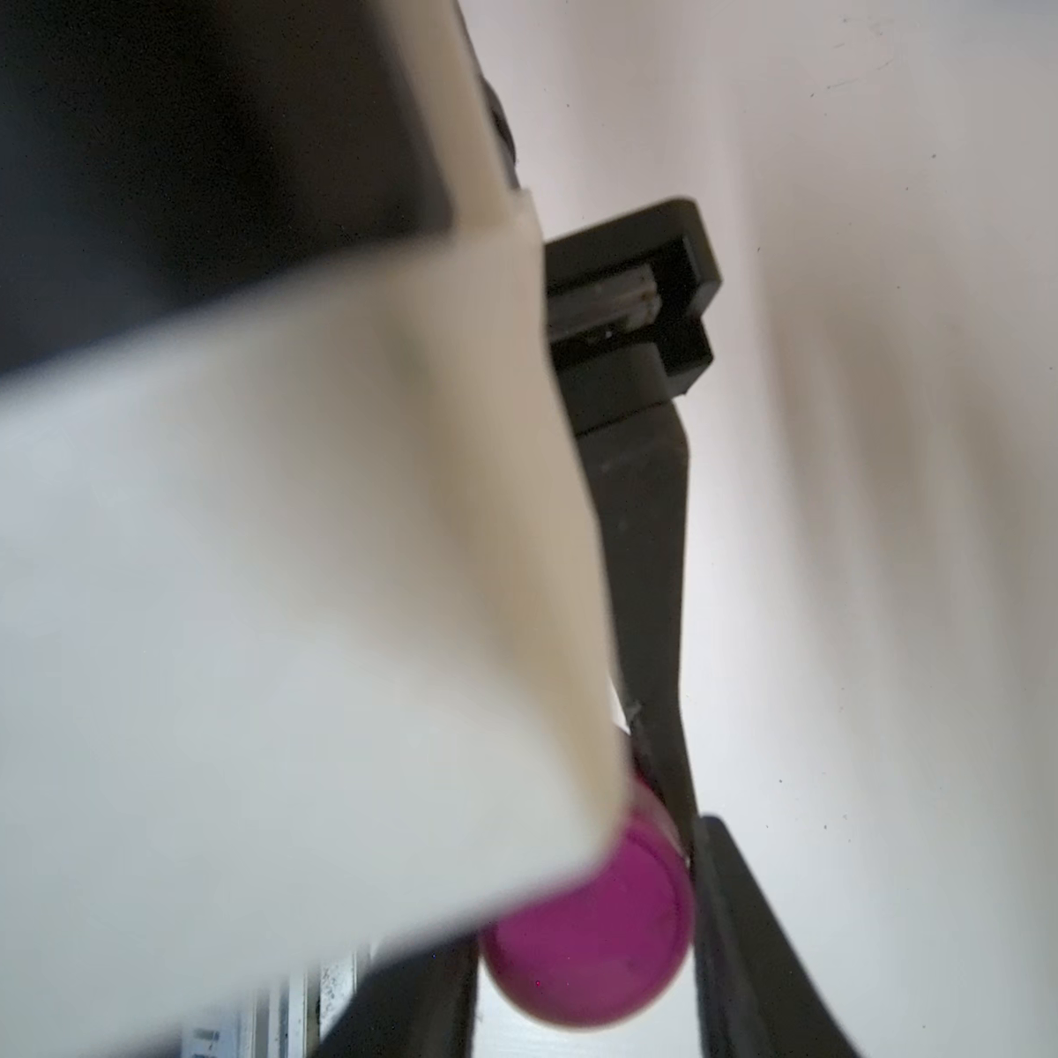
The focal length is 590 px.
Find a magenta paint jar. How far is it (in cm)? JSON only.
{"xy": [584, 957], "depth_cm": 8.5}
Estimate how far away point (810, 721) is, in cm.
25.6
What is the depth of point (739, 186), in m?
0.304
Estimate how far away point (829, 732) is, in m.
0.253
